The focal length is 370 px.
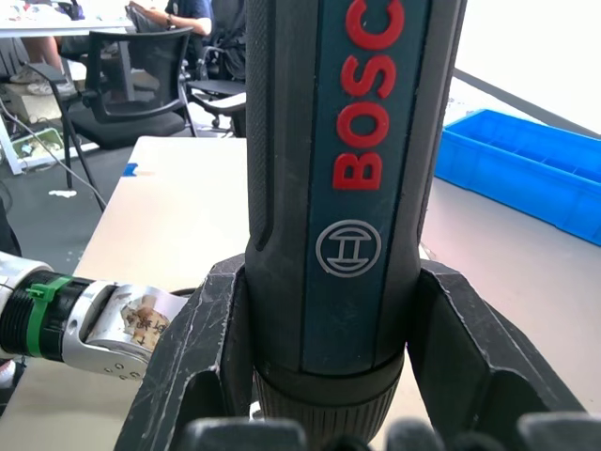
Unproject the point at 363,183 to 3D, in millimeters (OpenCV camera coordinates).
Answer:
(11, -6, 62)

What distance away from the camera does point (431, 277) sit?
0.249ft

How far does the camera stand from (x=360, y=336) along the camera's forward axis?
74mm

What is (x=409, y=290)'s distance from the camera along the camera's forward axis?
76 mm

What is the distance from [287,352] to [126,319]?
0.19m

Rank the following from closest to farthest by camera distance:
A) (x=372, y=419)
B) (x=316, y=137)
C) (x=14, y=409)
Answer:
(x=316, y=137)
(x=372, y=419)
(x=14, y=409)

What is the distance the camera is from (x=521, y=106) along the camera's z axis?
38.19 inches

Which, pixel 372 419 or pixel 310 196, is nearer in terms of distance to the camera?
pixel 310 196

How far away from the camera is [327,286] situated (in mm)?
69

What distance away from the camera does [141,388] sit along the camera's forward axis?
0.06 m

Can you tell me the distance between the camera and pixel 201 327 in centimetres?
6.3

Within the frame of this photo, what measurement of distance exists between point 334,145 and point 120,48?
164.4cm

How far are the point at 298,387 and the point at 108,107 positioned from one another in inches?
69.53

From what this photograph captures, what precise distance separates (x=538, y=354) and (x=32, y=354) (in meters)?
0.27

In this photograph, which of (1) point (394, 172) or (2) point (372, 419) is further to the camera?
(2) point (372, 419)

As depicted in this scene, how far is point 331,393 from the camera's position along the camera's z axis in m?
0.08

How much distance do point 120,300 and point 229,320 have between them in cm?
20.3

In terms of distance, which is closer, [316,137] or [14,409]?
[316,137]

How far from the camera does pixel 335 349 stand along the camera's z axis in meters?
0.07

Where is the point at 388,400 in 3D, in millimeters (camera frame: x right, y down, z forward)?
(21, 43, 88)

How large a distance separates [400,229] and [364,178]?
12mm

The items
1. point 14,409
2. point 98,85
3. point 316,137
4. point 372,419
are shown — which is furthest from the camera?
point 98,85

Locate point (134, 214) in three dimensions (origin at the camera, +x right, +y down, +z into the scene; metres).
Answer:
(-0.217, -0.009, 0.482)
